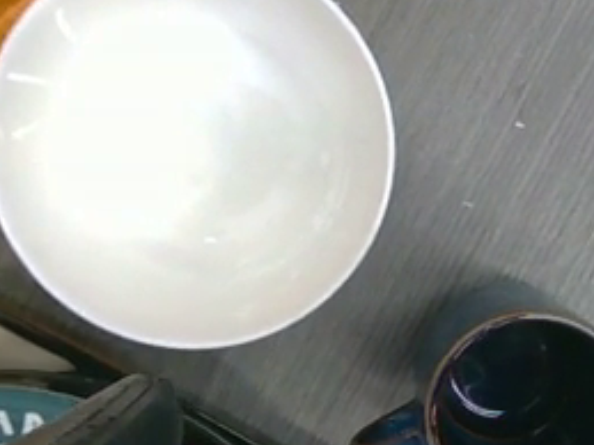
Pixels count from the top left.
depth of the dark-blue cup: 31 cm
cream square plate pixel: can't see any cream square plate
the point at (92, 317) vs the white bowl @ (189, 141) farther: the white bowl @ (189, 141)
the point at (124, 58) distance from lens: 30 cm
